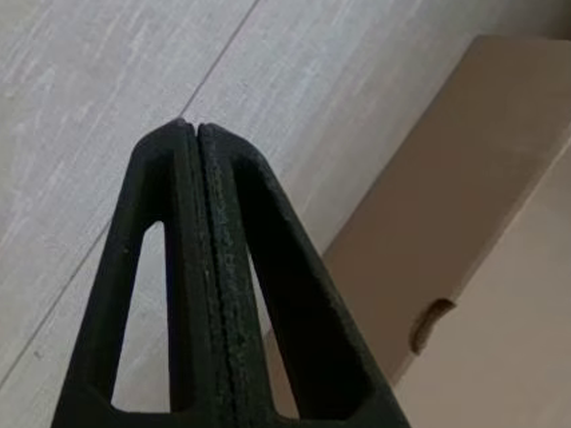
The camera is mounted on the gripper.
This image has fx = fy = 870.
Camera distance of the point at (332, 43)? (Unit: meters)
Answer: 0.496 meters
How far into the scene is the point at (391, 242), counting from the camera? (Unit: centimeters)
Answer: 47.2 centimeters
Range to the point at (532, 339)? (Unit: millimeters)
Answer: 575 millimeters
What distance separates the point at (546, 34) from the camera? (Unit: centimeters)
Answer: 54.1 centimeters
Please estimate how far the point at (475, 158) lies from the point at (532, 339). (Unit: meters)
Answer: 0.171 meters
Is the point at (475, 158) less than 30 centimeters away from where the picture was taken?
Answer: No
